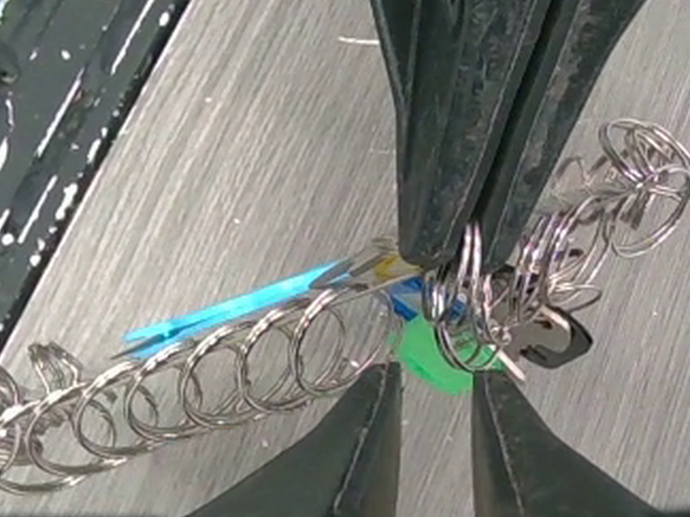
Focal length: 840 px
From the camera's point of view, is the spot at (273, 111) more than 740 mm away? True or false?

false

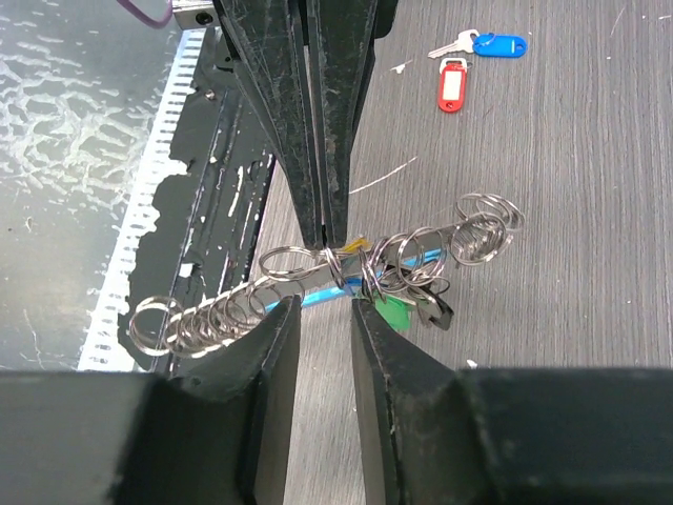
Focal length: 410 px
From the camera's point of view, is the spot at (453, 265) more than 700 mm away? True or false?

false

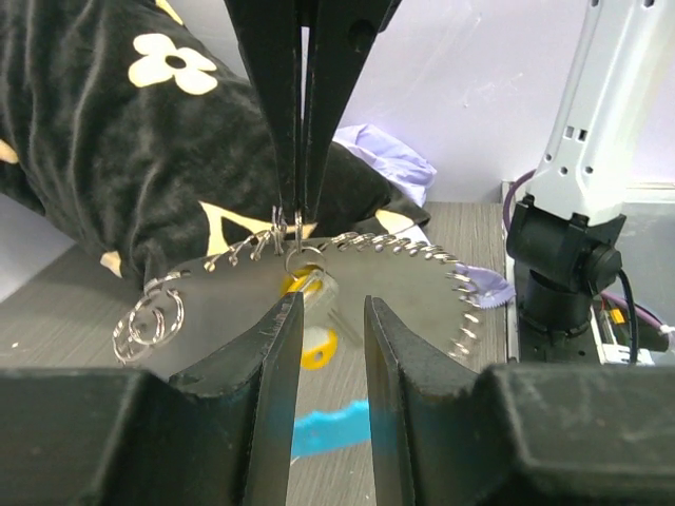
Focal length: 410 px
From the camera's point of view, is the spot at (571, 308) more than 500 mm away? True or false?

false

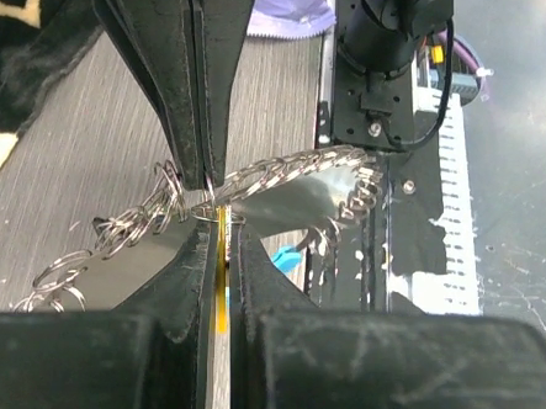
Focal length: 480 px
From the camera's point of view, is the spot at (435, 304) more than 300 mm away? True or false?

true

